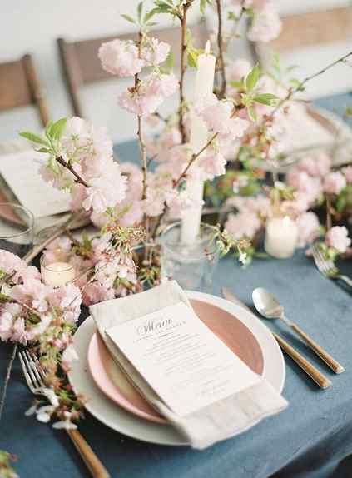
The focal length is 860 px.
If you stretched a string from the white plate near (146, 426) straight to the linen napkin near (207, 415), how long would it be (mm)? Just the number. -> 75
Tell me if the linen napkin near (207, 415) is beyond 660 millimeters from the camera. (yes/no) -> yes
Find the distance between the stemless glass near (189, 258) and the camera. (in mm) Just the number. -> 1266
How far does the camera sit from the white plate near (146, 426) (mm)? Just the number. -> 1010
Let me check the distance from the paper place card near (181, 359) to the pillar candle near (197, 144). (in mm) Just the number. -> 336
Which is farther away in this picture, point (200, 141) or the paper place card near (181, 359)? -> point (200, 141)
